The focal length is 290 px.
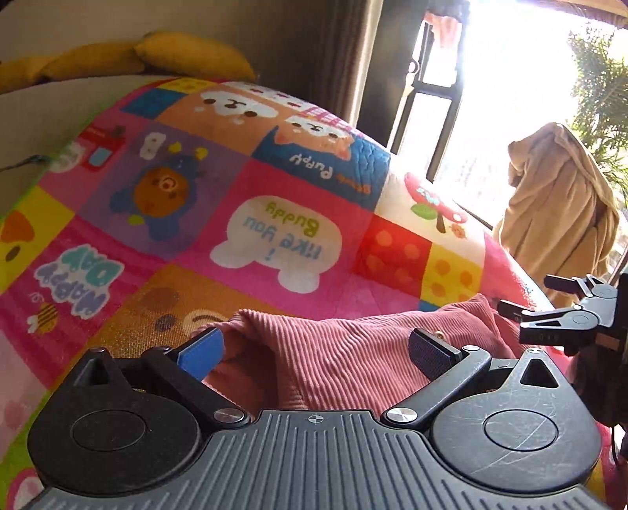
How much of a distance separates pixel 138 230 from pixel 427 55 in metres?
3.21

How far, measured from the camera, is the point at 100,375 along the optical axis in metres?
0.07

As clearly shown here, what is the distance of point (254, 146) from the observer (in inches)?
15.84

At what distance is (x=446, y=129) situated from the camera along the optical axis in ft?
7.68

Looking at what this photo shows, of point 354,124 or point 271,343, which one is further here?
point 354,124

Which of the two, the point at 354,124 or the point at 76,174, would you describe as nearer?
the point at 76,174

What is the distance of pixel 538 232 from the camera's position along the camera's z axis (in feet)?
2.39

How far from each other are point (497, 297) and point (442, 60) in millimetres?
2872

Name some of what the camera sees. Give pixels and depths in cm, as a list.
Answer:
- blue square [334,168]: 41.4 cm
- patchwork quilt [243,188]: 38.4 cm
- pink square [78,282]: 26.0 cm

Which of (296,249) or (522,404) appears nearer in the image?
(522,404)

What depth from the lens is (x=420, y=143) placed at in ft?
8.93

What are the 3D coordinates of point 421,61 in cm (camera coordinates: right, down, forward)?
(113.3, -206.7, 241.9)

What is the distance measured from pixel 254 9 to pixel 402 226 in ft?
3.48

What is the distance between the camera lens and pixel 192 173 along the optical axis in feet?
1.24

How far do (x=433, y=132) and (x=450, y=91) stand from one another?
47.4 cm

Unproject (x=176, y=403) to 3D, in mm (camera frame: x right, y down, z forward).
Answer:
(-34, 36, 61)

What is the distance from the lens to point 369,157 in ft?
1.50

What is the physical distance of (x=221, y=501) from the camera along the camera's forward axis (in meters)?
0.04
